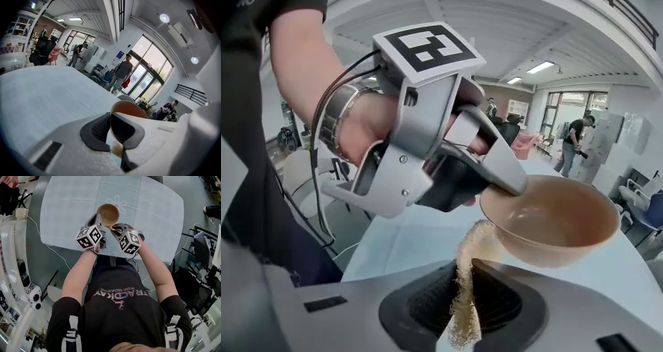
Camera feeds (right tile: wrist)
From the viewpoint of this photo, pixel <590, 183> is 72.4 inches away.
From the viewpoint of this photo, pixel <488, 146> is 4.8 inches away.
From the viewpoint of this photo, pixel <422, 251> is 8.4 inches away.
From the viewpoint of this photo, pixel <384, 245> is 8.9 inches away.
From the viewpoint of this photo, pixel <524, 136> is 105.0 inches away.
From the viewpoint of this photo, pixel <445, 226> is 10.2 inches away.
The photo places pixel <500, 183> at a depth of 5.0 inches.
